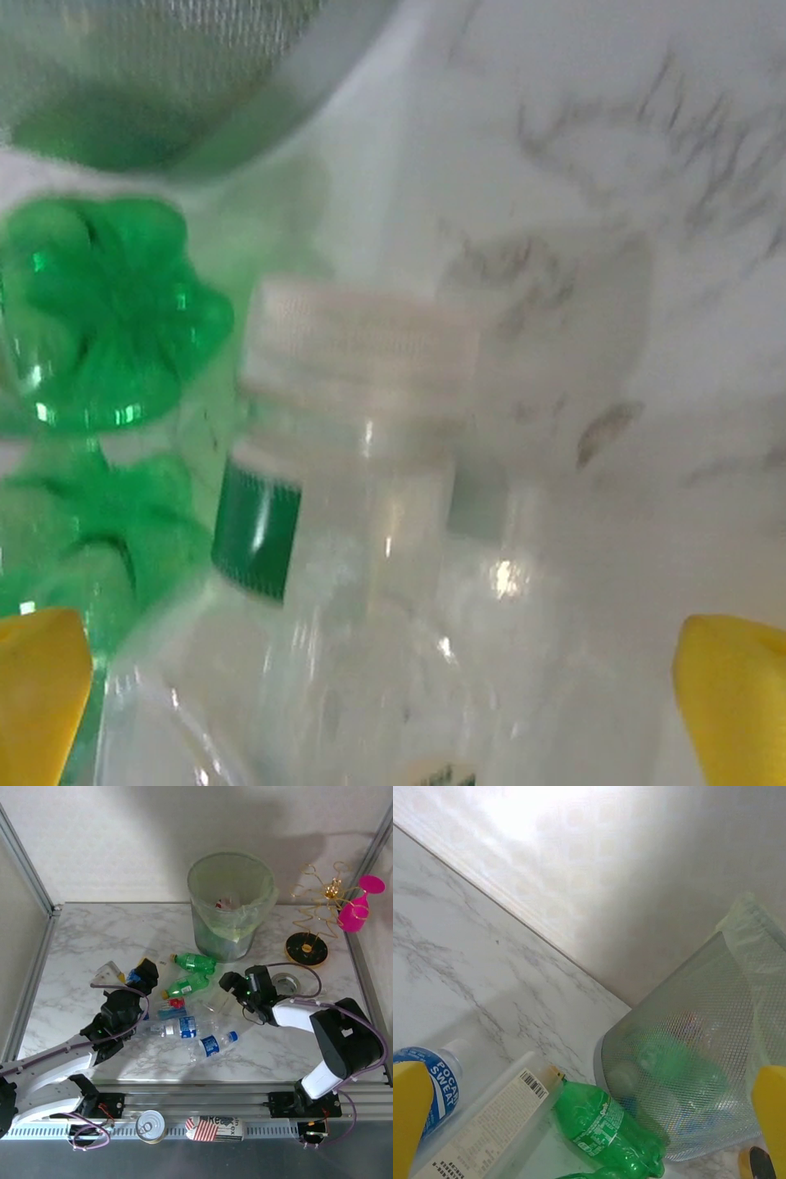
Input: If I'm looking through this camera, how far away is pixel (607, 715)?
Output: 11.1 cm
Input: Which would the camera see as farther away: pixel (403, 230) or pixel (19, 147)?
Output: Pixel (19, 147)
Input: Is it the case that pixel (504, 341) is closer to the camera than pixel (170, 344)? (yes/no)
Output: Yes
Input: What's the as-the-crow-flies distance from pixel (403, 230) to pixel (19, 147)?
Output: 10.9 cm
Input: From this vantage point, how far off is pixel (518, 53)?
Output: 12.7 cm
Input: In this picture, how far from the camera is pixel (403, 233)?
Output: 14.4 cm
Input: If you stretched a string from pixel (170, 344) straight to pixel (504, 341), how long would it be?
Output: 8.2 cm
